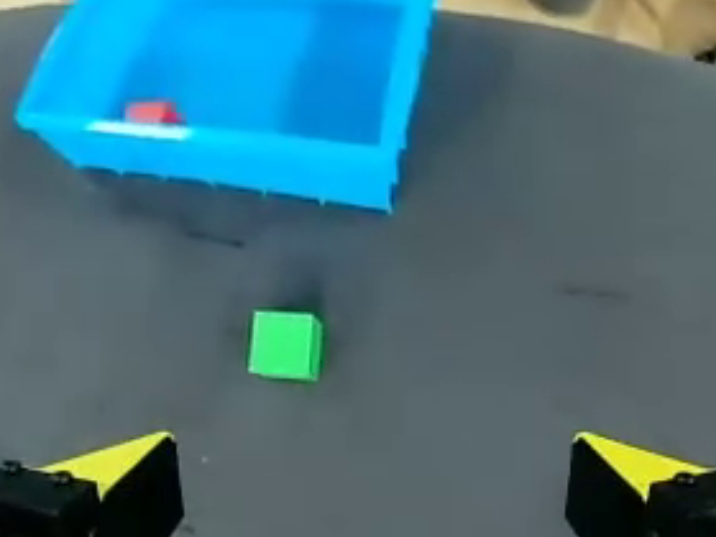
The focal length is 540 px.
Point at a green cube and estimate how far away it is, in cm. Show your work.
Location: (287, 341)
Endpoints: (252, 343), (321, 348)
Size in the image = √((321 - 252)² + (348 - 343)²) = 69 px
Real size ≈ 3.3 cm
Distance from the camera = focal length × real size / size in the image = 540 × 3.3 / 69 = 25.8 cm
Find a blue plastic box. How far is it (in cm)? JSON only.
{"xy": [277, 29], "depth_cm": 33.6}
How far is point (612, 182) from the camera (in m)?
0.295
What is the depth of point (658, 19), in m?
1.215
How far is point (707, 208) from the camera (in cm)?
28.7
